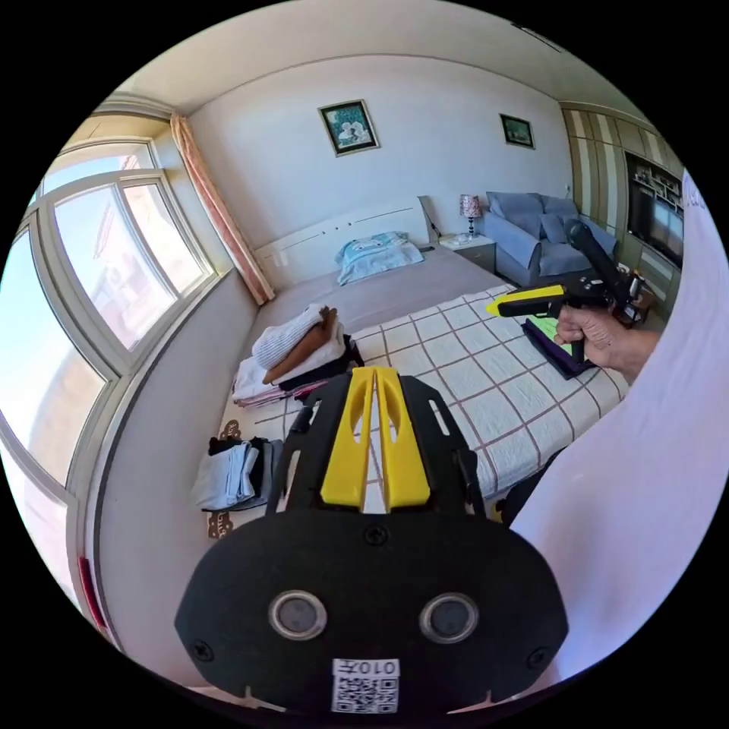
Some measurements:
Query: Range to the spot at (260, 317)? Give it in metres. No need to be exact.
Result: That's 2.00m.
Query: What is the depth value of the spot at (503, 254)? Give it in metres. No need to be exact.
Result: Estimated at 2.11m.
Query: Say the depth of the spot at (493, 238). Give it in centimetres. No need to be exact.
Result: About 213cm from the camera.
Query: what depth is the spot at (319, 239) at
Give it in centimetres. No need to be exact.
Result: I'd say 218cm.
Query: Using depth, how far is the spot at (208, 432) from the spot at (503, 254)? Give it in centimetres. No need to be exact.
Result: Approximately 340cm.
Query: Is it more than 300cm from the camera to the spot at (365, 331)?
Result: no
